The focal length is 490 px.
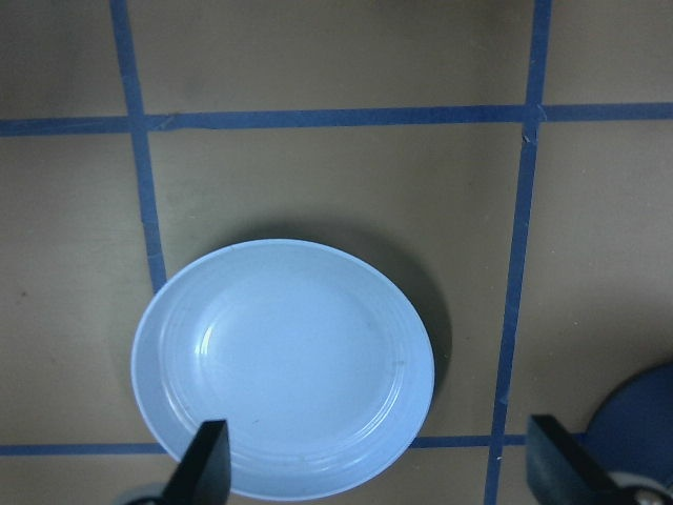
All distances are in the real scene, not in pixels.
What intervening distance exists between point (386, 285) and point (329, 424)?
0.126m

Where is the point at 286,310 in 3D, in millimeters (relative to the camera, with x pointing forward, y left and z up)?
(330, 35, -39)

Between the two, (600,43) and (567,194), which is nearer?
(600,43)

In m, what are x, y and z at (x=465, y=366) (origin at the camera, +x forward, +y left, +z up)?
(0.348, -0.090, -0.081)

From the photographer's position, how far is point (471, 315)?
0.336 metres

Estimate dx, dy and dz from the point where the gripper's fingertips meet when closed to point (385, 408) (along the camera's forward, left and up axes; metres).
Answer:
(0.192, -0.022, -0.055)

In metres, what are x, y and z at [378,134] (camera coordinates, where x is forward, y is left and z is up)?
(0.297, -0.024, 0.072)

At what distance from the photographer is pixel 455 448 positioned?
37.3 centimetres

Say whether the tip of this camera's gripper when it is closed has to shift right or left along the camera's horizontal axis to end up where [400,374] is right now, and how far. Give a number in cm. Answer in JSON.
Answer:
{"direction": "right", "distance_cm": 3.1}

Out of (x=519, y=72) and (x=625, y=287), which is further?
(x=625, y=287)

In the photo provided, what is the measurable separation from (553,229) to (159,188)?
25.3 centimetres

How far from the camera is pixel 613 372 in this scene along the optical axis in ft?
1.150

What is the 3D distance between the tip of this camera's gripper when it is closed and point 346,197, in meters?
0.176

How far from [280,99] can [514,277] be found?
190 millimetres

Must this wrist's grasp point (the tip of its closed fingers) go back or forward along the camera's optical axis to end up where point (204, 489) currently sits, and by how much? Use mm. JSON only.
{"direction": "back", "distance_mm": 41}

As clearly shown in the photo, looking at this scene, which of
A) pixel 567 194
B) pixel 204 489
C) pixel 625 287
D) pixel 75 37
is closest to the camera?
pixel 204 489

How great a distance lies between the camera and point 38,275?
0.326 meters

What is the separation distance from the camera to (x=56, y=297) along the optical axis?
0.331 m

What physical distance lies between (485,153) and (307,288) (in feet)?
0.464

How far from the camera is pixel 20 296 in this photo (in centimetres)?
33.1

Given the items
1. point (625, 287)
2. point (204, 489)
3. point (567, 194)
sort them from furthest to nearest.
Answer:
point (625, 287) → point (567, 194) → point (204, 489)

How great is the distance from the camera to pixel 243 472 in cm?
36.2

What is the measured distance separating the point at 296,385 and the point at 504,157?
208 millimetres

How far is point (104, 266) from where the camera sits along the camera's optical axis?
12.77 inches

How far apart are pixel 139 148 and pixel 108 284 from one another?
3.76 inches

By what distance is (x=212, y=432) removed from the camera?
0.135m

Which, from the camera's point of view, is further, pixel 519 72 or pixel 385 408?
pixel 385 408
